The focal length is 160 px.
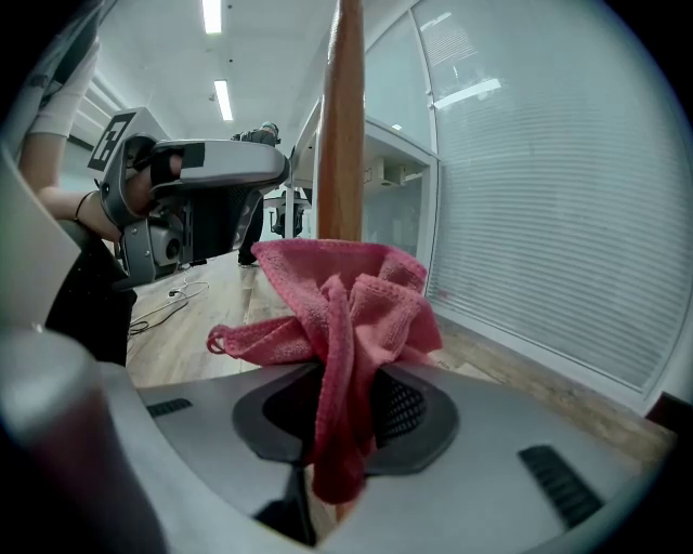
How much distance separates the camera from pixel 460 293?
1.956ft

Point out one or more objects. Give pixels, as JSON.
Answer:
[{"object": "pink cloth", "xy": [350, 299]}]

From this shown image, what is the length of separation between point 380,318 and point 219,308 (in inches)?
31.09

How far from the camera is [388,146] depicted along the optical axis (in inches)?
18.42

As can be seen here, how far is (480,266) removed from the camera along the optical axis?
518mm

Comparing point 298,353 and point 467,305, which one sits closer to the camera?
point 298,353

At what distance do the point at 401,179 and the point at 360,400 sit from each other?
83.4 cm

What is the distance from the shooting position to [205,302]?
64.2 centimetres

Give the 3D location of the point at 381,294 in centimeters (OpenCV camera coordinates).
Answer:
(2.0, 1.1, 9.7)

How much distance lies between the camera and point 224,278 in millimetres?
1018

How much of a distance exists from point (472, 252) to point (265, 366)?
0.711m

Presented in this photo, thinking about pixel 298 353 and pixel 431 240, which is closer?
pixel 298 353

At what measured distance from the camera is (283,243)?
0.104 meters

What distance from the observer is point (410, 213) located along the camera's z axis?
2.486ft

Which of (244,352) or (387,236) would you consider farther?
(387,236)

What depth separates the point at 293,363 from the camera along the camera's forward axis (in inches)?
3.40

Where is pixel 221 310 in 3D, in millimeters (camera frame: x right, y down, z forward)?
(-555, 149, 605)

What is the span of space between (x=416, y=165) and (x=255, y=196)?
2.360ft
